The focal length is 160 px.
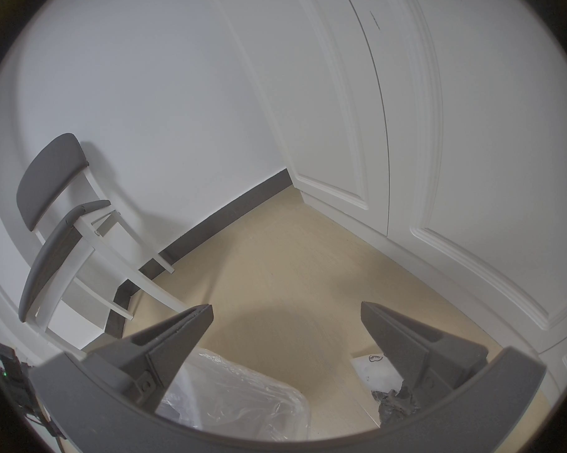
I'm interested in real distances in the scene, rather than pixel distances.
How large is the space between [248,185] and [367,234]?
0.565 meters

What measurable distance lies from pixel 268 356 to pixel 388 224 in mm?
376

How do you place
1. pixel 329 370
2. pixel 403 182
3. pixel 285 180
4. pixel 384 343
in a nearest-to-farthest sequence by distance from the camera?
pixel 384 343 → pixel 403 182 → pixel 329 370 → pixel 285 180

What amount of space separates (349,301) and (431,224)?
22.9cm

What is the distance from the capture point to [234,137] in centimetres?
61.8

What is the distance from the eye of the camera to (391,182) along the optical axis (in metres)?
0.220

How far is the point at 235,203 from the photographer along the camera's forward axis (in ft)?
2.458

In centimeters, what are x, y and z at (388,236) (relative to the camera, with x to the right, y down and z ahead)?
(21.5, 2.0, 29.5)

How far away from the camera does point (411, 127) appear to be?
14.0cm

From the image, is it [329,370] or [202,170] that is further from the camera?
[202,170]

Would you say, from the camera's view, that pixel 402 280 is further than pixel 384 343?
Yes

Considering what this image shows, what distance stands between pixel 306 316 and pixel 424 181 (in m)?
0.341

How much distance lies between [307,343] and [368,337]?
123 millimetres

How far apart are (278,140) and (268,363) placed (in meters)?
0.605

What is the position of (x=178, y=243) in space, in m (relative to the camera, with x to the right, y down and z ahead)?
(-0.505, 0.080, 0.691)

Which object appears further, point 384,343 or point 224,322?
point 224,322

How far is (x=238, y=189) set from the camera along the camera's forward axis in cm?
72.8

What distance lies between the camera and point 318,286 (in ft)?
1.252

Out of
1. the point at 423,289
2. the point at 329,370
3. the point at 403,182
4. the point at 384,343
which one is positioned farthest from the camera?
the point at 423,289

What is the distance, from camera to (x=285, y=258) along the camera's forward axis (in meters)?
0.490

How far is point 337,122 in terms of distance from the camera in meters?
0.241

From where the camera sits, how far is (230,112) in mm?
561

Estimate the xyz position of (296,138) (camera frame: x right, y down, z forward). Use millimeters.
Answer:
(33, -231, 390)
